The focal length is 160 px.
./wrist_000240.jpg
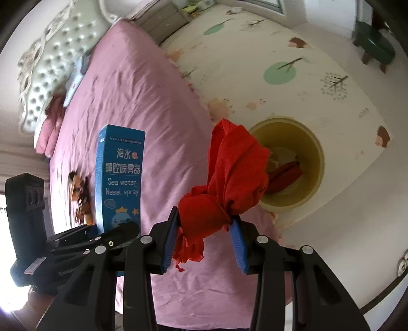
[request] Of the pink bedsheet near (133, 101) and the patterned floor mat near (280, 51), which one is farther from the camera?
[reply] The patterned floor mat.
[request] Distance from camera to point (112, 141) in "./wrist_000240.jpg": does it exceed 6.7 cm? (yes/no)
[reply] Yes.
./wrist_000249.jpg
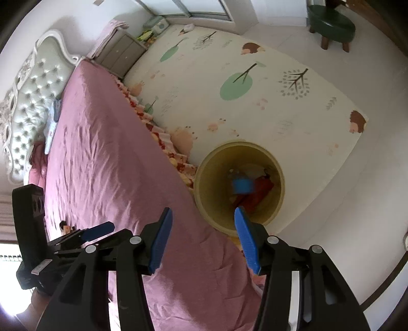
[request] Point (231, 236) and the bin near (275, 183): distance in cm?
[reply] About 31.0 cm.
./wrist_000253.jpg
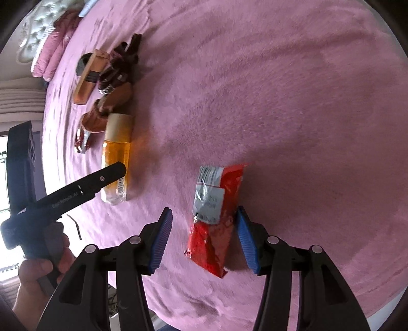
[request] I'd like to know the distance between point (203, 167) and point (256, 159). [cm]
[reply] About 4.2 cm.
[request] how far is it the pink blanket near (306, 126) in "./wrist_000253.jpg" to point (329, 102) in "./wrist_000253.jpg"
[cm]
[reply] About 3.3 cm.
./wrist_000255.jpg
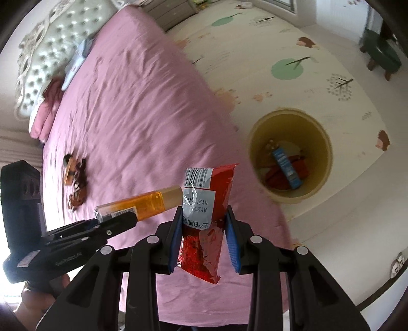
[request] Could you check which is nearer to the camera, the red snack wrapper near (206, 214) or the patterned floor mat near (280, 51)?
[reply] The red snack wrapper.
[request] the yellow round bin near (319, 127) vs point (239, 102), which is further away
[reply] Point (239, 102).
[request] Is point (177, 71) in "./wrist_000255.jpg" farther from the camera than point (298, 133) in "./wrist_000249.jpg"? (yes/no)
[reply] No.
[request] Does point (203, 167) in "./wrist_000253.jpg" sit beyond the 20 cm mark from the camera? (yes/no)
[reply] No.
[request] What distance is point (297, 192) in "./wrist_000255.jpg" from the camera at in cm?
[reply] About 48.7 cm.
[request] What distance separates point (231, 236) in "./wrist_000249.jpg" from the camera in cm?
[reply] About 43.0 cm.
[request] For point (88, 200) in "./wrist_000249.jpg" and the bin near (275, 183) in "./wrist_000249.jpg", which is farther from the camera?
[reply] The bin near (275, 183) in "./wrist_000249.jpg".
